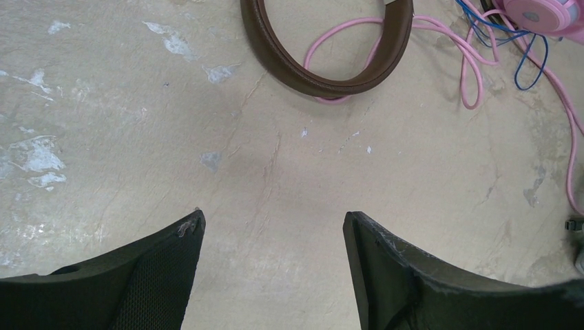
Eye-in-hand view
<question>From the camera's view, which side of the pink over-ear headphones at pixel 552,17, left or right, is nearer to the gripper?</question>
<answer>left</answer>
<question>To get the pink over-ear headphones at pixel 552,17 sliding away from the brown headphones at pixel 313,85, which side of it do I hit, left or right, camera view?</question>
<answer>left</answer>
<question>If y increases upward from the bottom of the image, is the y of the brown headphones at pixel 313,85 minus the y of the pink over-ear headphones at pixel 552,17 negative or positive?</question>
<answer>negative</answer>
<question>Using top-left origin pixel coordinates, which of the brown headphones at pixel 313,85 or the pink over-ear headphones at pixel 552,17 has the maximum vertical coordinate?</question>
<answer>the brown headphones</answer>
